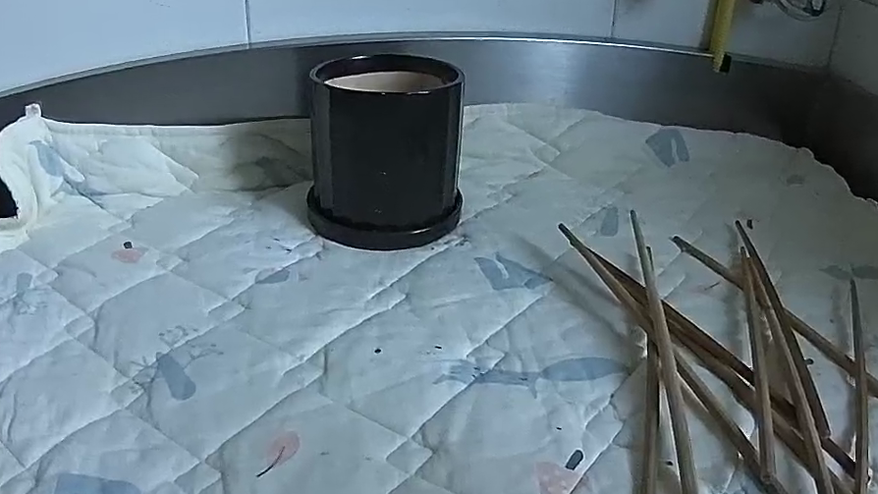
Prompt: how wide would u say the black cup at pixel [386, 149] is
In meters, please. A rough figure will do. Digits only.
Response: 0.10

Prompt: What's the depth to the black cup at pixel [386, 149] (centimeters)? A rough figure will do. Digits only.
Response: 37

